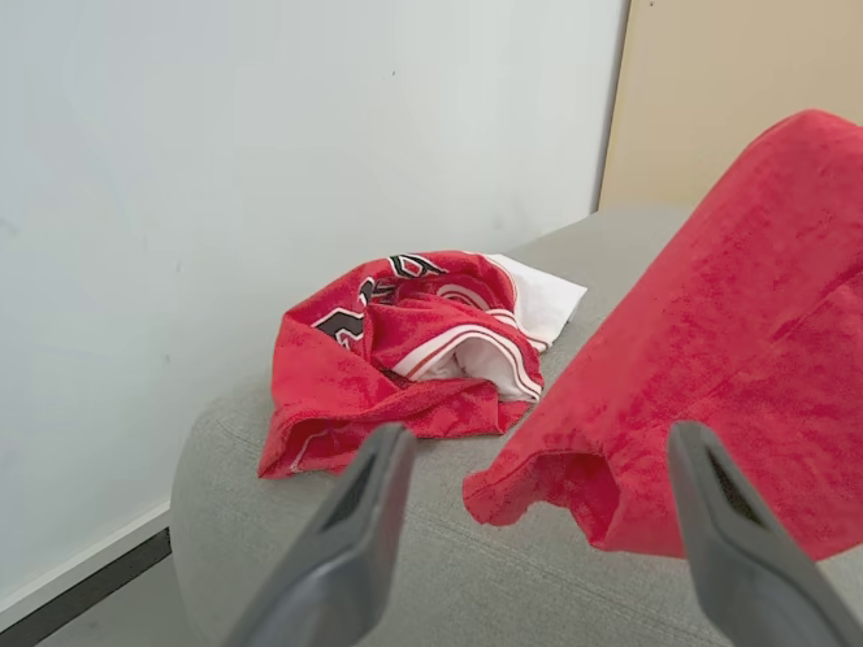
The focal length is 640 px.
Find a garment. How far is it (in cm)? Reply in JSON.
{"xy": [411, 347], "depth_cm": 45.0}
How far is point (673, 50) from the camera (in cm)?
143.7
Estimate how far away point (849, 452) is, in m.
0.208
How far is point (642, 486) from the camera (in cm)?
23.2
